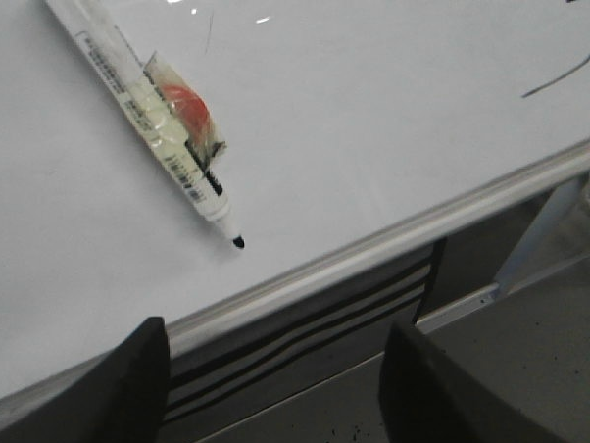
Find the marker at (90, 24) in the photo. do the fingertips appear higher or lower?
Lower

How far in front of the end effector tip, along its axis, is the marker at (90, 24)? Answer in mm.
Around 99 millimetres

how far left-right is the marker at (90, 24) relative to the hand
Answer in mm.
68 millimetres to the left

